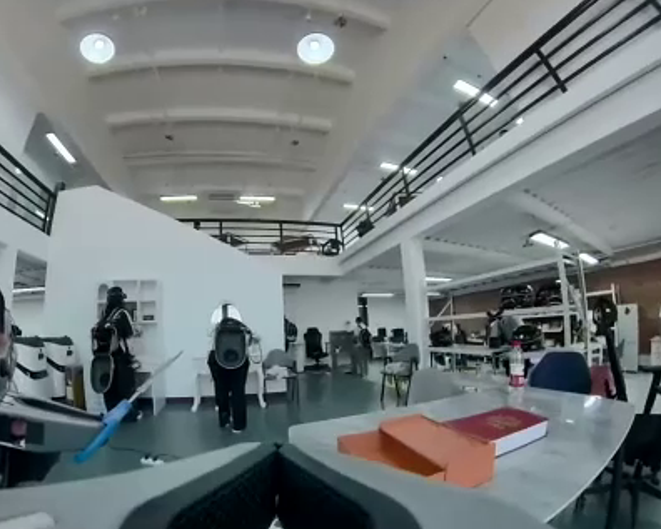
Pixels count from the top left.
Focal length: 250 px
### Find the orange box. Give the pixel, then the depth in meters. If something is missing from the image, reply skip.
(424, 449), 0.42 meters

